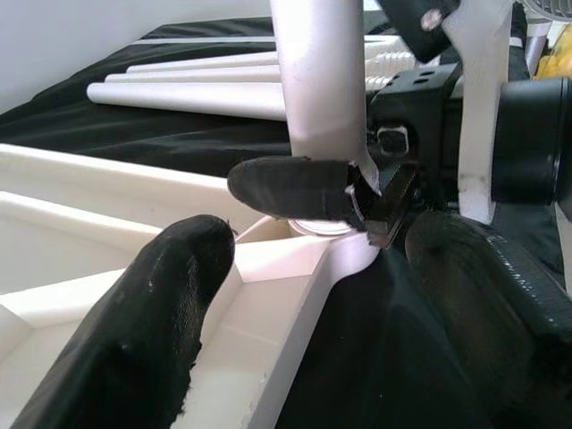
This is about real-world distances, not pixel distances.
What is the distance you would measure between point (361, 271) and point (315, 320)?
0.043 metres

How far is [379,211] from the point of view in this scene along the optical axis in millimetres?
135

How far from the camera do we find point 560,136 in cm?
11.4

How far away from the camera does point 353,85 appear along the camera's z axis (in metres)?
0.142

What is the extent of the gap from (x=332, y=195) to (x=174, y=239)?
2.79 inches

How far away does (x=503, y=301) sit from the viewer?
0.202ft

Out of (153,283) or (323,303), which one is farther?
(323,303)

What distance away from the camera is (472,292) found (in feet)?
0.227

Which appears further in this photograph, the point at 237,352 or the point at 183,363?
the point at 237,352

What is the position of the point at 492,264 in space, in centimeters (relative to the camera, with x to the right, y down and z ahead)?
(3.8, 1.0, 6.6)

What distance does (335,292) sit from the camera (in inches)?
8.06

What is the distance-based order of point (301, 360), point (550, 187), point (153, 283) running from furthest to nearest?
point (301, 360) > point (550, 187) > point (153, 283)

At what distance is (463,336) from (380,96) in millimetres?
101

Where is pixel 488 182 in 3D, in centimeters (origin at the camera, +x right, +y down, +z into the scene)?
(7.2, -1.1, 12.7)

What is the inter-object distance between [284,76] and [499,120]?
0.270 feet

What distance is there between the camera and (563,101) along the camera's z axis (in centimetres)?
11.4

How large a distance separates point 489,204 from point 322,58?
84 mm

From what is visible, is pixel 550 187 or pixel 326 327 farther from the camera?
pixel 326 327

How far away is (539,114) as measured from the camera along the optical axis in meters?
0.117

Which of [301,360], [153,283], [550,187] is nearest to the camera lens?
[153,283]

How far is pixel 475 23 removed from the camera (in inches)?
4.09

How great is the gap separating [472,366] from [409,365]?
0.113 m

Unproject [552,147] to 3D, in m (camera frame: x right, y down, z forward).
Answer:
(0.086, -0.022, 0.115)
